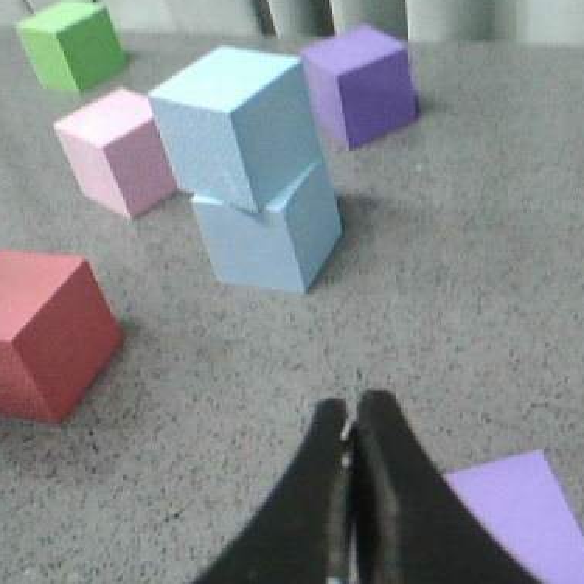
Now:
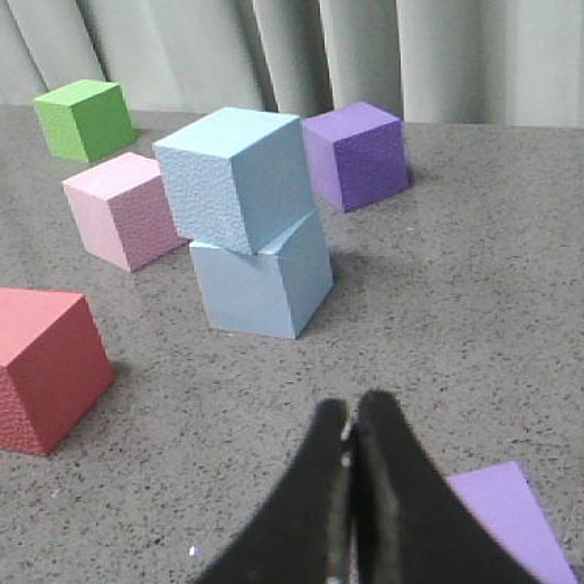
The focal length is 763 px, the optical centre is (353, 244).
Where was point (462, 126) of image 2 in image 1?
[470, 46]
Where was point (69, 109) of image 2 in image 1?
[55, 36]
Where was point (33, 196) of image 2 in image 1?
[24, 132]
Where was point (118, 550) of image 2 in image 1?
[138, 525]
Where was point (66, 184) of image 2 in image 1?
[58, 126]
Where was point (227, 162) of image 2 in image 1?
[227, 116]
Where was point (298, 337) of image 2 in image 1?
[308, 291]
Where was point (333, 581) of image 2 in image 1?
on the gripper
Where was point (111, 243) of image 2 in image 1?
[109, 189]
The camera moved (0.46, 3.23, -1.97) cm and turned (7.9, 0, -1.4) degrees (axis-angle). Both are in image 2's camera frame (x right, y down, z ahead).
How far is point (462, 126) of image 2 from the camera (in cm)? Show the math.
Same point in image 1: (470, 46)
Lens distortion: small
Without the rotation = (470, 46) rotated by (-7.9, 0, 1.4) degrees = (470, 158)
Parallax in y = 158 - 126 = 32 px
Pixels from centre = 158 - 244 = -86 px
Depth = (focal length * move down - pixels from centre * move ahead) / parallax = (763 * 3.23 - (-86) * (-1.97)) / 32 = (2464.49 - 169.42) / 32 = 2295.07 / 32 = 71.7 cm
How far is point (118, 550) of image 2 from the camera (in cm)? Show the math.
Same point in image 1: (138, 525)
Lens distortion: small
Without the rotation = (138, 525) rotated by (-7.9, 0, 1.4) degrees = (116, 646)
Parallax in y = 646 - 550 = 96 px
Pixels from centre = 646 - 244 = 402 px
Depth = (focal length * move down - pixels from centre * move ahead) / parallax = (763 * 3.23 - 402 * (-1.97)) / 96 = (2464.49 - (-791.94)) / 96 = 3256.43 / 96 = 33.9 cm
